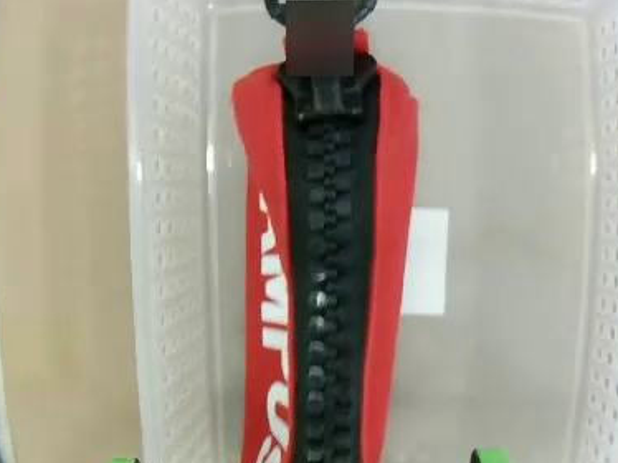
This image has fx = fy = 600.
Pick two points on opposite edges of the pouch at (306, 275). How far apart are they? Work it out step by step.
Real span ≈ 5.6 cm
Edge pixels: (244, 275), (403, 276)
Span in pixels = √((403 − 244)² + (276 − 275)²) = 159 px
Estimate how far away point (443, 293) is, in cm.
28.0
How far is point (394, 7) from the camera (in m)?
0.259
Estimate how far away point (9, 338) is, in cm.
30.3
